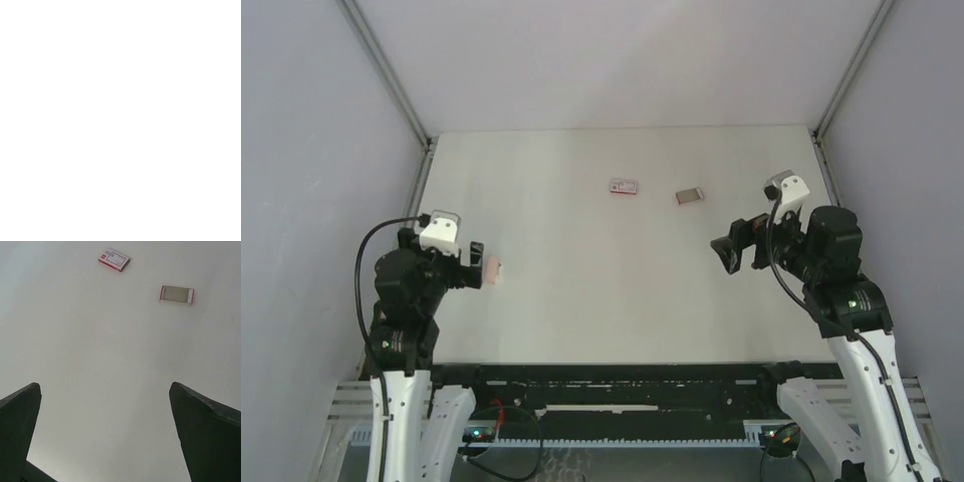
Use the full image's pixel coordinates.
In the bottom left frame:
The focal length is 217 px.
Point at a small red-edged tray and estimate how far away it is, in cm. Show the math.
Pixel: (176, 294)
Opposite edges: (160, 292), (193, 296)
Size in pixels = √((193 - 160)² + (296 - 292)²) = 33 px
True size ≈ 7.0 cm
Distance = focal length × true size / size in pixels = 217 × 7.0 / 33 = 46.0 cm
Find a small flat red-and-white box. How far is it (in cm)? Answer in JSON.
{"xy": [114, 259], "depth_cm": 51.3}
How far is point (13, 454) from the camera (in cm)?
10.5
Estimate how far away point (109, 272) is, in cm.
51.6
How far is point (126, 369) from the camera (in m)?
0.43
